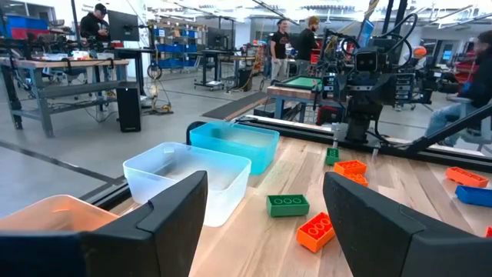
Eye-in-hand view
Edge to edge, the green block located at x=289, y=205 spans 3.4 cm.
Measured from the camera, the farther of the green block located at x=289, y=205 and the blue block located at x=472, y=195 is the blue block.
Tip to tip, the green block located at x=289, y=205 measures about 6.6 cm.
